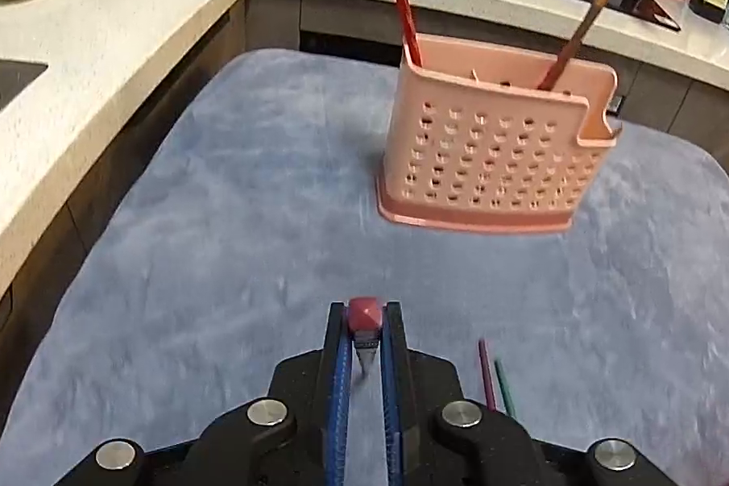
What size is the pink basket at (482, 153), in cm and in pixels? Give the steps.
True span ≈ 15.9 cm
Edges: (485, 232), (516, 49)
Span in the image = sqrt((516 - 485)^2 + (232 - 49)^2) = 186 px
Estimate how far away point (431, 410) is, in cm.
7.6
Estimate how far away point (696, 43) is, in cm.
76.4
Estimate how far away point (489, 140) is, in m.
0.362
